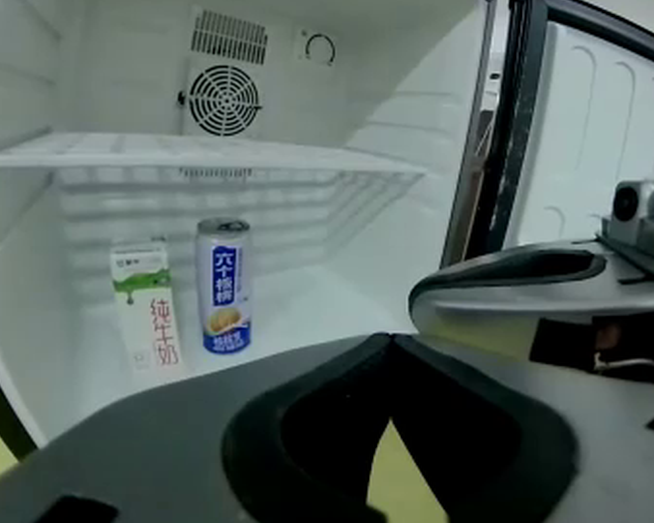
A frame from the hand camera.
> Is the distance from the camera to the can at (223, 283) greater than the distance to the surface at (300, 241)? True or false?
False.
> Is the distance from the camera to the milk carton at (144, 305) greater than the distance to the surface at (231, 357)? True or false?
False.
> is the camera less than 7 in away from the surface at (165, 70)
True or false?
False.
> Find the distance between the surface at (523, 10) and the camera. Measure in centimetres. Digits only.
17.0
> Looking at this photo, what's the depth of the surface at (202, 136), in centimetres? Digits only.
31.2
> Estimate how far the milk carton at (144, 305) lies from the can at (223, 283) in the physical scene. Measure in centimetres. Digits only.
7.1
